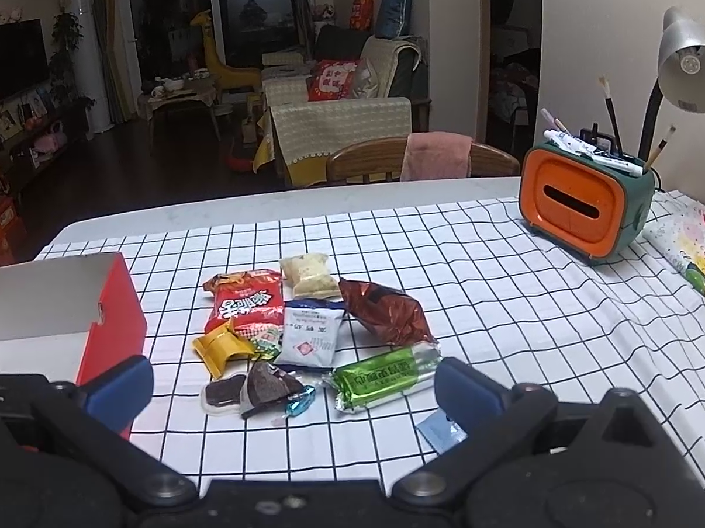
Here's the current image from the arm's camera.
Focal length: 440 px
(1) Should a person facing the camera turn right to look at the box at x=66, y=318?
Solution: yes
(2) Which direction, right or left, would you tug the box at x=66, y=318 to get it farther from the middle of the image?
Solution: left
